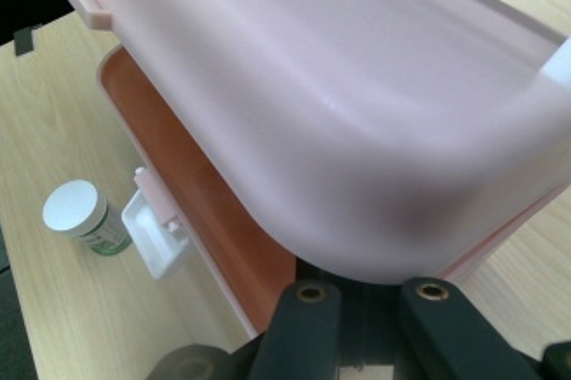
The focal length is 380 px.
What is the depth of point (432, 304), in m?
0.07
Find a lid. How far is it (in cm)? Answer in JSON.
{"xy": [75, 206], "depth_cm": 26.7}
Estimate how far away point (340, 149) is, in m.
0.07
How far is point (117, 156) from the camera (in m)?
0.35
